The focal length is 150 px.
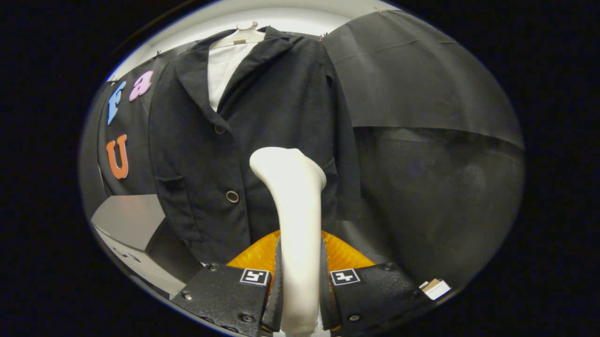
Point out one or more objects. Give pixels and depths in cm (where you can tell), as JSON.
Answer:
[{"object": "white garment steamer", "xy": [292, 210], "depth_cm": 11.7}, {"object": "white hanger", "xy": [241, 35]}, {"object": "dark jacket", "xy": [253, 117], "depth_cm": 20.2}]

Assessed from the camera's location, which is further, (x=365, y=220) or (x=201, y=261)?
(x=365, y=220)

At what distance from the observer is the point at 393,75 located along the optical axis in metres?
0.333

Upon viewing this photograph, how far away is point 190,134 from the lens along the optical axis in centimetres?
16.8

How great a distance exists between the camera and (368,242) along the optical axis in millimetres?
584

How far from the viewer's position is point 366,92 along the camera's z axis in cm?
46.1

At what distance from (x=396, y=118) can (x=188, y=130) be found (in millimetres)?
529

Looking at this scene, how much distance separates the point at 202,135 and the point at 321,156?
187 millimetres

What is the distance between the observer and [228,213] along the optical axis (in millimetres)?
213

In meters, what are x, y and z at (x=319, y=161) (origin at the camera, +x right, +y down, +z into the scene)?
(0.024, -0.017, 0.240)

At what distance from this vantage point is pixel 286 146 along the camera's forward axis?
0.219 meters

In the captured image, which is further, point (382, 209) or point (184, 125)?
point (382, 209)

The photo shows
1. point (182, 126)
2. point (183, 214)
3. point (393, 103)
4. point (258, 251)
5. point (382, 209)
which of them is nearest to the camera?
point (258, 251)

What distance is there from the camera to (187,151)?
0.174 metres

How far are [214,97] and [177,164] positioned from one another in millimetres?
134

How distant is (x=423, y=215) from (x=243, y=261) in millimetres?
515

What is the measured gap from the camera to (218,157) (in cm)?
18.9

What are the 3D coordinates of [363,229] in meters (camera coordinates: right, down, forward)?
(0.273, 0.307, 0.604)
